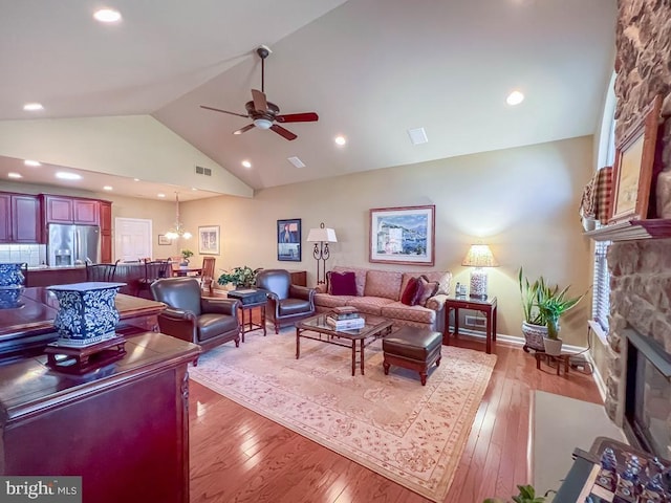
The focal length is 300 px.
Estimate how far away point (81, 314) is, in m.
1.09
